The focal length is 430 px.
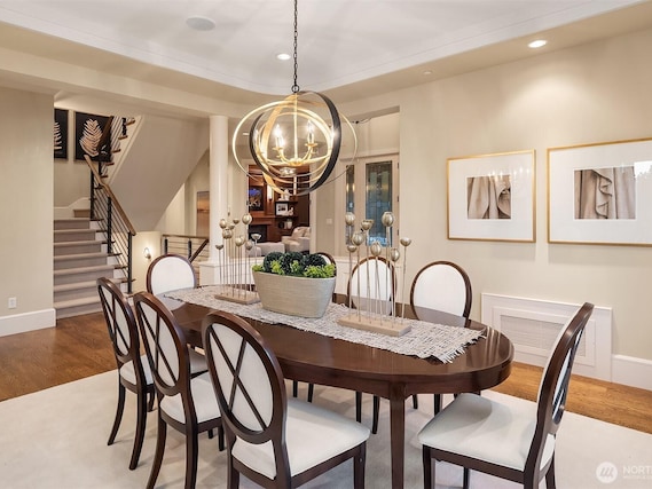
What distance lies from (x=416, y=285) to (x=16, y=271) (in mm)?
4352

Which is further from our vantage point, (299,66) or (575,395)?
(299,66)

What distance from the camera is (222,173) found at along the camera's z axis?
5.18 metres

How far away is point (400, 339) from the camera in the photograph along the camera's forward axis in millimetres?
1948

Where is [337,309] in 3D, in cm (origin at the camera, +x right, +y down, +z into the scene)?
(7, 38, 252)

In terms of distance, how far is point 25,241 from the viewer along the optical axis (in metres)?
4.81

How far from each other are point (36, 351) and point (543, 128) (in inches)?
197

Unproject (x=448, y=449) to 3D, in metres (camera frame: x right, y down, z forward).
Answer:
(0.47, 0.78, 1.63)

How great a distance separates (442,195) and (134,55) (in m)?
3.06

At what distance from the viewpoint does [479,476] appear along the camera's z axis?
2102mm

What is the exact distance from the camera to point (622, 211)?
3.20 metres

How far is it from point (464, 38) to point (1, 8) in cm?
341

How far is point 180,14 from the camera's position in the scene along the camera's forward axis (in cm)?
327

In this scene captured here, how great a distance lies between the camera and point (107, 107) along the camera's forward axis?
237 inches

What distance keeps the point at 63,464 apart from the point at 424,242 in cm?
342

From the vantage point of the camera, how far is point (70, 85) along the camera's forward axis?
12.8ft

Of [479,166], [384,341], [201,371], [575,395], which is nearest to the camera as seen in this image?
[384,341]

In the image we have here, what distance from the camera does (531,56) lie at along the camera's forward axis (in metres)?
3.61

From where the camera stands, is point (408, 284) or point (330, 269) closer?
point (330, 269)

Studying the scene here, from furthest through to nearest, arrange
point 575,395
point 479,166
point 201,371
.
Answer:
1. point 479,166
2. point 575,395
3. point 201,371

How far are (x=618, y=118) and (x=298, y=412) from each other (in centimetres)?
319

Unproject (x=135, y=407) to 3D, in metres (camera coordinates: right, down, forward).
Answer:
(-1.28, 1.09, 2.93)

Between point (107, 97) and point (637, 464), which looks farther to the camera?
point (107, 97)
